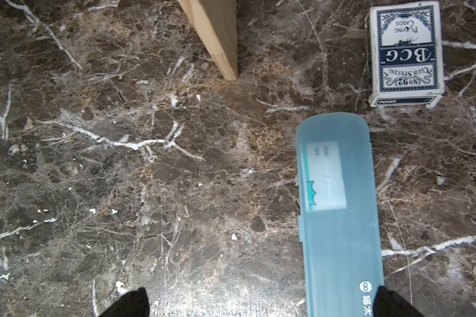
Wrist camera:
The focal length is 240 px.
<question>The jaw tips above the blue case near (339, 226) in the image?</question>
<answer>no</answer>
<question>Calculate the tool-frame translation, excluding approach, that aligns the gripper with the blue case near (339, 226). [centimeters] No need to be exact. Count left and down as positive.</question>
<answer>-8, 7</answer>
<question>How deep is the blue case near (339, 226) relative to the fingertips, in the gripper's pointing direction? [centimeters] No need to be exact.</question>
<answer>12</answer>
